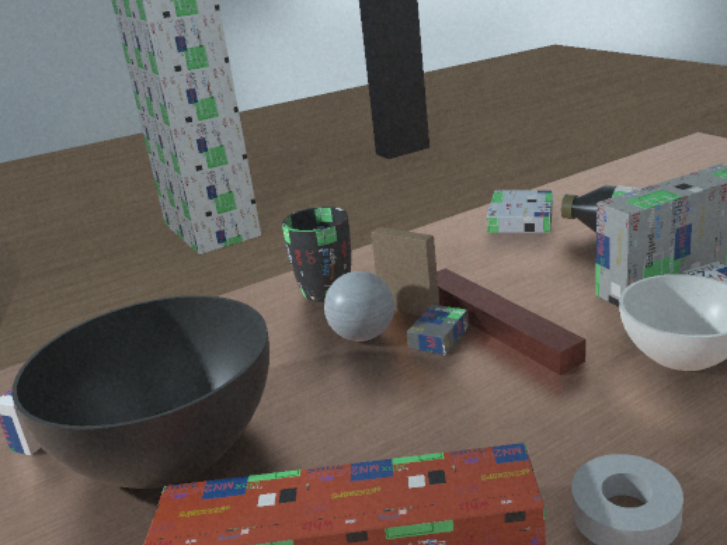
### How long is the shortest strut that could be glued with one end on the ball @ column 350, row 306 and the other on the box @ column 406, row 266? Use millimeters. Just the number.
21

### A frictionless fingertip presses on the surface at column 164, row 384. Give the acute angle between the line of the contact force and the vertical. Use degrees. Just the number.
52

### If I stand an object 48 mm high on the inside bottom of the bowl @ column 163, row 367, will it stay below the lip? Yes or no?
yes

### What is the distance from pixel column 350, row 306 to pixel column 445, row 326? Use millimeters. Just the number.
90

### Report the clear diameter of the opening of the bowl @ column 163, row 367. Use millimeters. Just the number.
175

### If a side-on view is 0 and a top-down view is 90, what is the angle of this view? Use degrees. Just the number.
25

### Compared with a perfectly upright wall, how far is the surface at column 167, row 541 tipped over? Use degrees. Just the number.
90

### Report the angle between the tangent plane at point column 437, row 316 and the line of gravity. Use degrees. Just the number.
90

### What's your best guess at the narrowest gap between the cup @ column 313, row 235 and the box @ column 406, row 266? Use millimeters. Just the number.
43

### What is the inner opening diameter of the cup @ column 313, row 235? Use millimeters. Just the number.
62

